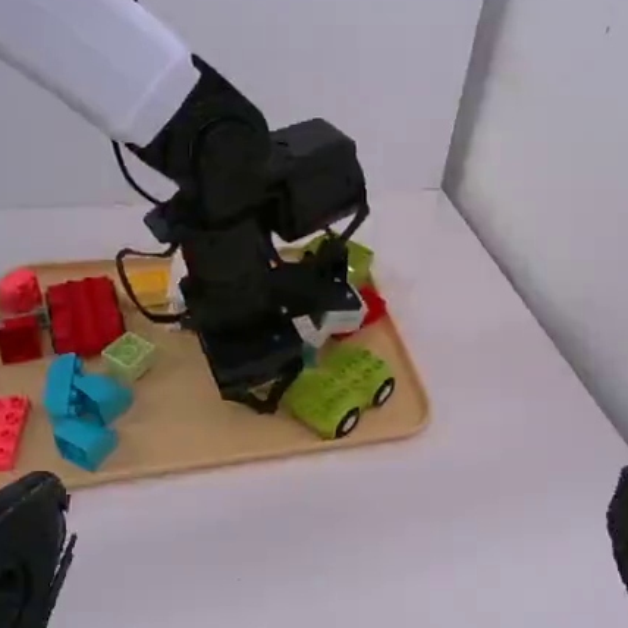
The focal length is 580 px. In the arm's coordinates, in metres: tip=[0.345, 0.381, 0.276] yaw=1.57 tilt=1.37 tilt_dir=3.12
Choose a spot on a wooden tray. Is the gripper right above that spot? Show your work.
Wooden tray: pixel (178, 429)
Where the gripper would land: below the image
Offset right in the image ≈ -0.101 m
Offset up in the image ≈ 0.250 m
Image right, in the arm's axes = (cos(yaw), sin(yaw)) = (cos(1.57), sin(1.57)) = (0.001, 1.000)
Image up, in the arm's axes = (-sin(yaw), cos(yaw)) = (-1.000, 0.001)
Move = offset right × image right + offset up × image up = -0.101 × (0.001, 1.000) + 0.250 × (-1.000, 0.001) = (-0.250, -0.101) m
New position = tip + move = (0.345, 0.381) + (-0.250, -0.101) = (0.095, 0.280) m
Distance to move = √((-0.250)² + (-0.101)²) = 0.270 m
Lined up (within 0.02 m)? 0.270 ≥ 0.02, so no
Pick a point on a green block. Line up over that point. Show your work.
Green block: pixel (128, 355)
Where the gripper would land: below the image
Offset right in the image ≈ -0.155 m
Offset up in the image ≈ 0.305 m
Image right, in the arm's axes = (cos(yaw), sin(yaw)) = (cos(1.57), sin(1.57)) = (0.001, 1.000)
Image up, in the arm's axes = (-sin(yaw), cos(yaw)) = (-1.000, 0.001)
Move = offset right × image right + offset up × image up = -0.155 × (0.001, 1.000) + 0.305 × (-1.000, 0.001) = (-0.305, -0.155) m
New position = tip + move = (0.345, 0.381) + (-0.305, -0.155) = (0.040, 0.226) m
Distance to move = √((-0.305)² + (-0.155)²) = 0.342 m
Lined up before the move (within 0.02 m)? 0.342 ≥ 0.02, so no
